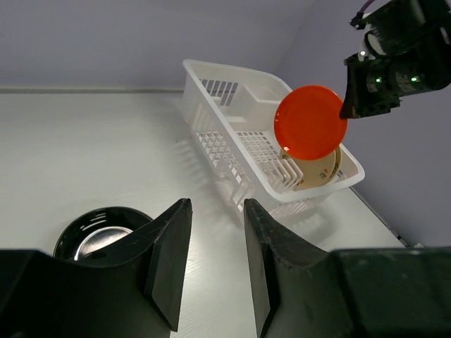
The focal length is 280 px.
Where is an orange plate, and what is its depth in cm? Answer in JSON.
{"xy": [309, 126], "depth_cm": 57.0}
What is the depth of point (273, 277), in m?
0.063
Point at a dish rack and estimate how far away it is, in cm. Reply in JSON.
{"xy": [230, 102], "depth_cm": 82.8}
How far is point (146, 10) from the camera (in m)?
0.658
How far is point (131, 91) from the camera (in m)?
0.779
